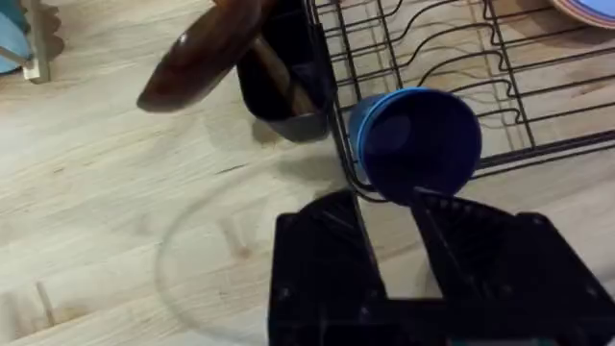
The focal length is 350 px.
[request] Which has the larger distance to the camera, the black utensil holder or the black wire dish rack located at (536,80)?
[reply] The black wire dish rack
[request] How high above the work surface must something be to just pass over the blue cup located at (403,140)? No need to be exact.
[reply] 12 centimetres
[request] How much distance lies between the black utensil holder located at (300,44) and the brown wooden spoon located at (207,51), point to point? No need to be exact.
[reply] 19 centimetres
